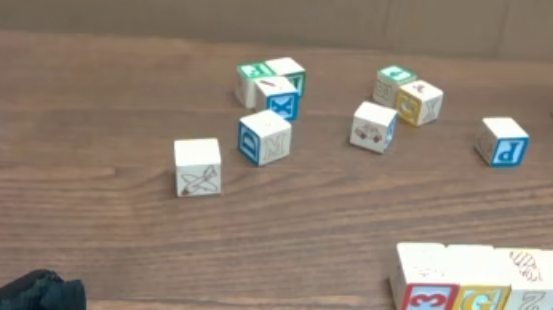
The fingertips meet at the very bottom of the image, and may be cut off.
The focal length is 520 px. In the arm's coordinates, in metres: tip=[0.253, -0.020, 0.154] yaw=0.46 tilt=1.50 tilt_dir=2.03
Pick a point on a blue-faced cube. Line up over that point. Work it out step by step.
Blue-faced cube: pixel (502, 139)
Where the gripper would land: below the image
Offset right in the image ≈ 0.167 m
Offset up in the image ≈ 0.301 m
Image right, in the arm's axes = (cos(yaw), sin(yaw)) = (cos(0.46), sin(0.46)) = (0.896, 0.444)
Image up, in the arm's axes = (-sin(yaw), cos(yaw)) = (-0.444, 0.896)
Move = offset right × image right + offset up × image up = 0.167 × (0.896, 0.444) + 0.301 × (-0.444, 0.896) = (0.016, 0.344) m
New position = tip + move = (0.253, -0.020) + (0.016, 0.344) = (0.269, 0.324) m
Distance to move = √(0.016² + 0.344²) = 0.344 m
Lined up to begin with (within 0.02 m)? 0.344 ≥ 0.02, so no
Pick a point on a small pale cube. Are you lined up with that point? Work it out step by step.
Small pale cube: pixel (374, 122)
Where the gripper would land: below the image
Offset right in the image ≈ 0.059 m
Offset up in the image ≈ 0.308 m
Image right, in the arm's axes = (cos(yaw), sin(yaw)) = (cos(0.46), sin(0.46)) = (0.896, 0.444)
Image up, in the arm's axes = (-sin(yaw), cos(yaw)) = (-0.444, 0.896)
Move = offset right × image right + offset up × image up = 0.059 × (0.896, 0.444) + 0.308 × (-0.444, 0.896) = (-0.084, 0.302) m
New position = tip + move = (0.253, -0.020) + (-0.084, 0.302) = (0.169, 0.282) m
Distance to move = √((-0.084)² + 0.302²) = 0.313 m
Lined up (within 0.02 m)? 0.313 ≥ 0.02, so no
